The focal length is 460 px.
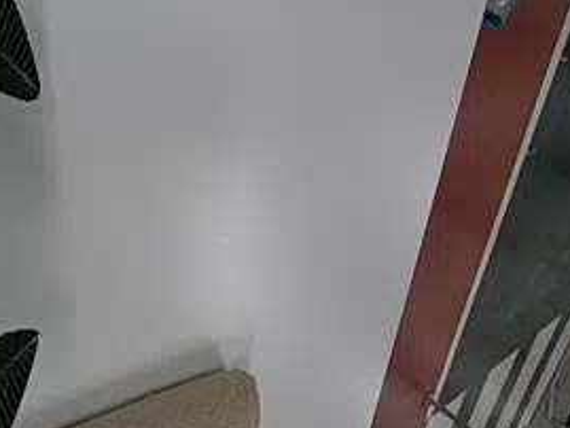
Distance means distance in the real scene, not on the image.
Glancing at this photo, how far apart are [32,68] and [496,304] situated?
12.321 ft

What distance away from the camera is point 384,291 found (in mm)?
458

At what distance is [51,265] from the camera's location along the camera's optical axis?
0.696 feet

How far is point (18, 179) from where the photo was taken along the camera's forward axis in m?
0.186

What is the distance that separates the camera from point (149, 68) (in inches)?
8.18

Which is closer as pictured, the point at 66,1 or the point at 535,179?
the point at 66,1

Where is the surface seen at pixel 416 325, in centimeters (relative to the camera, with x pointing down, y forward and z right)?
(62.9, 271.3, 72.8)

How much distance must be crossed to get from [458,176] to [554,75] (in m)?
0.828

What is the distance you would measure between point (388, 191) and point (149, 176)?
223 mm

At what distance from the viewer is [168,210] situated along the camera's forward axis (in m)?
0.247

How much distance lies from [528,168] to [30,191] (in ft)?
10.271

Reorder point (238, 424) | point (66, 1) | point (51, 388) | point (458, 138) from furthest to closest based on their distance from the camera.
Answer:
1. point (458, 138)
2. point (238, 424)
3. point (51, 388)
4. point (66, 1)

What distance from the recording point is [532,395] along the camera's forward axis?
18.341 feet

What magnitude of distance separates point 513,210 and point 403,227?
9.374 ft

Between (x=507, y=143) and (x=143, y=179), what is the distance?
2.680m

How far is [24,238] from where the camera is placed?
0.647ft

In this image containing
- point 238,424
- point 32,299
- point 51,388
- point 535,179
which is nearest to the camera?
point 32,299

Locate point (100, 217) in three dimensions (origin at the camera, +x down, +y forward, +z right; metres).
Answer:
(0.002, 0.220, -0.092)

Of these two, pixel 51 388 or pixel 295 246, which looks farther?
pixel 295 246

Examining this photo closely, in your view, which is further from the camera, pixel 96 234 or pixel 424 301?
pixel 424 301

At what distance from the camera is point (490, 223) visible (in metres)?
2.858

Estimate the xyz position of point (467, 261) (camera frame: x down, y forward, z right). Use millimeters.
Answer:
(279, 2846, 1048)

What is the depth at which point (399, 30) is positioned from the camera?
319mm
